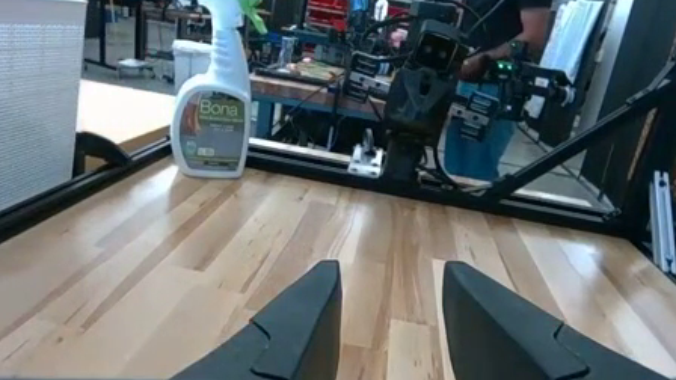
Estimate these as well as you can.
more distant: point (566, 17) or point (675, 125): point (566, 17)
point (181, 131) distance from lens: 68.0 centimetres
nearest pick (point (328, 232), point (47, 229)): point (47, 229)
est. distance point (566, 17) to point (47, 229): 563.2 centimetres
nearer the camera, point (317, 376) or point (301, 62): point (317, 376)
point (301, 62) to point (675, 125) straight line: 203.4 centimetres
